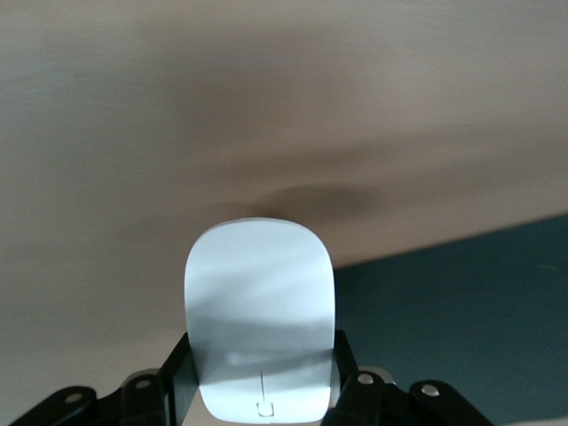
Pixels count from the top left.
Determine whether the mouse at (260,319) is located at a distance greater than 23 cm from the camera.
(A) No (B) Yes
A
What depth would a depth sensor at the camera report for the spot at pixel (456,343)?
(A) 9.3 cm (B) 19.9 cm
B
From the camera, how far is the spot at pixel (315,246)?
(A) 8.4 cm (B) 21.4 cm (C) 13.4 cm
C
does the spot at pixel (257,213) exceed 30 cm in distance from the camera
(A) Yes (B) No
B
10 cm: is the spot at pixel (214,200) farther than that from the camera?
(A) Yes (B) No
A
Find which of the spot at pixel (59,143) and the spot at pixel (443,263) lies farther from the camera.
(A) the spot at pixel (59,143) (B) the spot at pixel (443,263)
B
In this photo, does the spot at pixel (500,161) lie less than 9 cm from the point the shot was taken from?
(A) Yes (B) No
B
